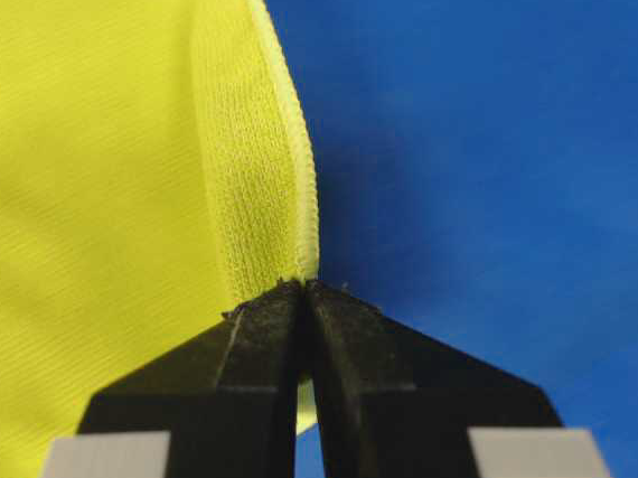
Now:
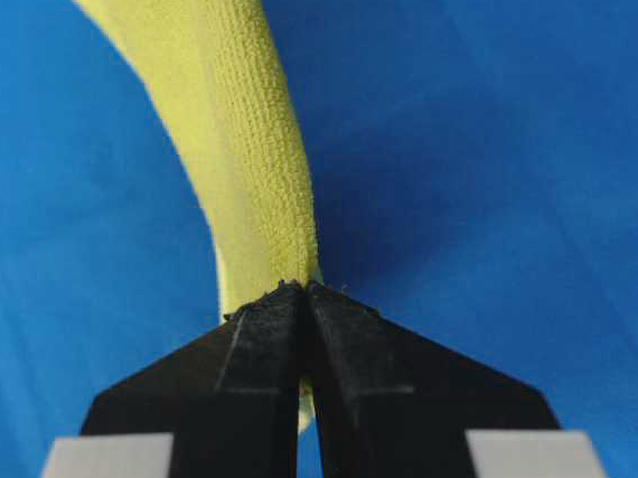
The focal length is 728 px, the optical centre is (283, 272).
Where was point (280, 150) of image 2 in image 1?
moved
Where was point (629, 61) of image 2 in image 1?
out of view
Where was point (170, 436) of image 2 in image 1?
on the gripper
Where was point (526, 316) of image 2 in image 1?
hidden
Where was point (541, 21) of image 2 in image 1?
out of view
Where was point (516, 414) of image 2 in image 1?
on the gripper
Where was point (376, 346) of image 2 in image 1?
on the gripper
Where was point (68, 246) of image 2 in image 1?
out of view
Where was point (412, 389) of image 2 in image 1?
on the gripper
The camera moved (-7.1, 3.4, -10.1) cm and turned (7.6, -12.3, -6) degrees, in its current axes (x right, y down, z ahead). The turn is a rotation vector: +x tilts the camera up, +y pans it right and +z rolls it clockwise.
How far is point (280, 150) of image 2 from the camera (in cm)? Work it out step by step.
In image 1: it moved, so can't triangulate
Estimated depth ≈ 16.2 cm
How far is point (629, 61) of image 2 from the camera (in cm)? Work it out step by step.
In image 1: out of view, so can't triangulate
Estimated depth ≈ 34.1 cm
